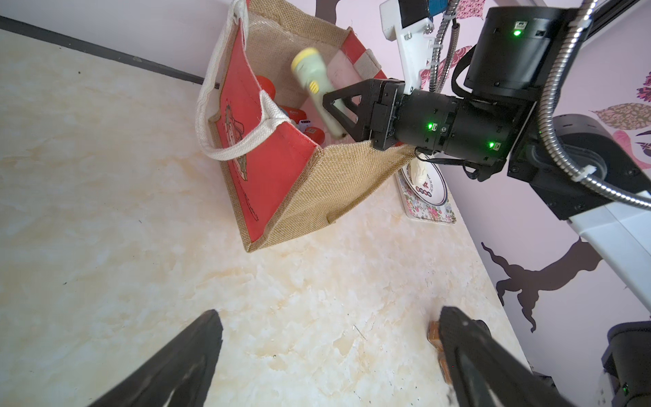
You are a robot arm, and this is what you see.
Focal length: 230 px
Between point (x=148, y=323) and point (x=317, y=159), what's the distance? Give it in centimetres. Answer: 27.3 centimeters
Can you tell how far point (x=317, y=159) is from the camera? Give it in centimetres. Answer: 20.5 centimeters
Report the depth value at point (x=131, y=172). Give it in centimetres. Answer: 33.1 centimeters
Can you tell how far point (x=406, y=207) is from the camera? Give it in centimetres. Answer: 62.7 centimeters
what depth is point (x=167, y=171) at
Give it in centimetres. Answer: 35.7 centimeters
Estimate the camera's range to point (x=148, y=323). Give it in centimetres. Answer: 27.8 centimeters
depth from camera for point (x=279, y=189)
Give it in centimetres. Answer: 26.4 centimeters
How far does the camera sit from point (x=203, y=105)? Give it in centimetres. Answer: 28.3 centimeters
